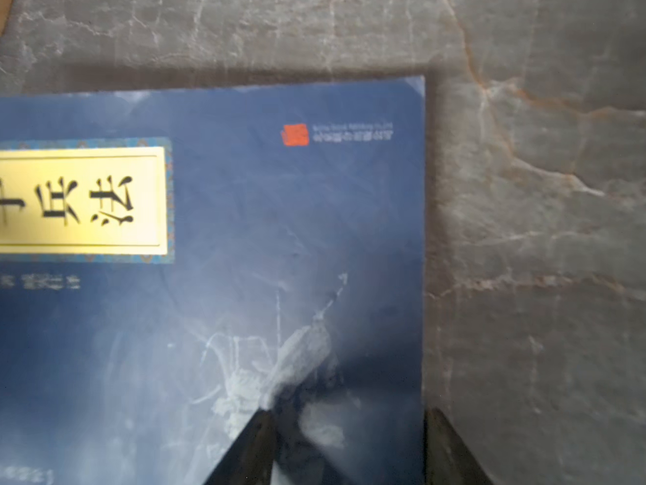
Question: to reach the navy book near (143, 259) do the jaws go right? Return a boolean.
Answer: false

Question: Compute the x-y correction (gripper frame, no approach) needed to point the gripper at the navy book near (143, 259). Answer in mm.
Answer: left by 60 mm, then up by 38 mm

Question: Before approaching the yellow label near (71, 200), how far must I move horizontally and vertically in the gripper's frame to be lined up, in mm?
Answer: left by 84 mm, then up by 52 mm

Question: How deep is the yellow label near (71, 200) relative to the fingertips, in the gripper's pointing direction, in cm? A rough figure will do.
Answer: 4 cm

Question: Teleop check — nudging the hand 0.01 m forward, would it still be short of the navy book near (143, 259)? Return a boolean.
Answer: true

